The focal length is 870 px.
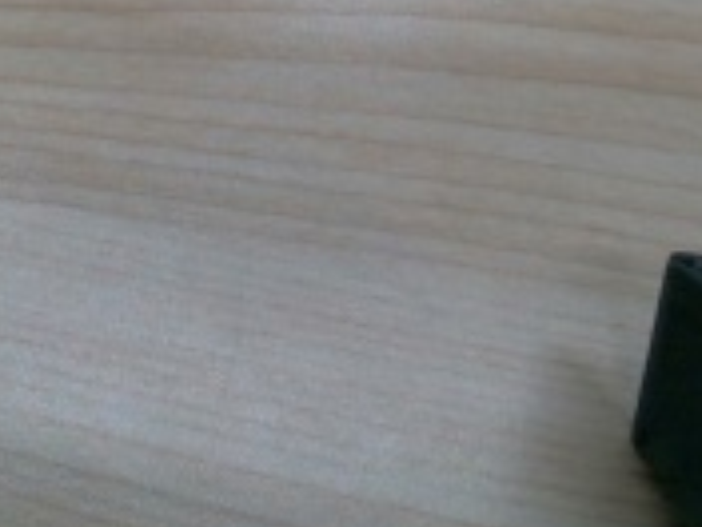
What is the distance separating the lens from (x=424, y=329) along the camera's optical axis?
4.39 inches

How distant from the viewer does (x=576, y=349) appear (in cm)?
11.5

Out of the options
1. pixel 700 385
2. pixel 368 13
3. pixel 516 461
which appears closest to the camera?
pixel 700 385

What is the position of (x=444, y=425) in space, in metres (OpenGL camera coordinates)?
(0.010, -0.019, -0.107)

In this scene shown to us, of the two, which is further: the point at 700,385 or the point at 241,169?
the point at 241,169

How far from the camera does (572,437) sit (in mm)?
110

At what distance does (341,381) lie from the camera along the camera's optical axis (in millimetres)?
107

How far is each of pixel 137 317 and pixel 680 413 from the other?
0.06 metres

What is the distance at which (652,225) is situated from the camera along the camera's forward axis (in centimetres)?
12.4

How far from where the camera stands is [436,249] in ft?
0.38

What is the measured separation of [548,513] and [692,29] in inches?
3.02

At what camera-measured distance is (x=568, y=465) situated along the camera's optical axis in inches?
4.27

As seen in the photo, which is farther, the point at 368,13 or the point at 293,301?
the point at 368,13

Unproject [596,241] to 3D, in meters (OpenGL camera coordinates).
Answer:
(0.031, 0.003, -0.122)

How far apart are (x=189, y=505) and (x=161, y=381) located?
0.048 feet

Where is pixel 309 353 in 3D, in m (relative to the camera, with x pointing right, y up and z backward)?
(-0.005, -0.011, -0.107)

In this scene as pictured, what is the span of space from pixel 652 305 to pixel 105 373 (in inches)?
2.72

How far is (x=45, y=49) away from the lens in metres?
0.12

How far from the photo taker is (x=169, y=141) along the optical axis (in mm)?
115

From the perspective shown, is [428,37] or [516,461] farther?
[428,37]

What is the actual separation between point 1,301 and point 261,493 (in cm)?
3.9

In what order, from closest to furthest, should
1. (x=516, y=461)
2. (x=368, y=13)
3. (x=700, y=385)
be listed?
1. (x=700, y=385)
2. (x=516, y=461)
3. (x=368, y=13)

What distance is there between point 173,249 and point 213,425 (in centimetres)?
2.3
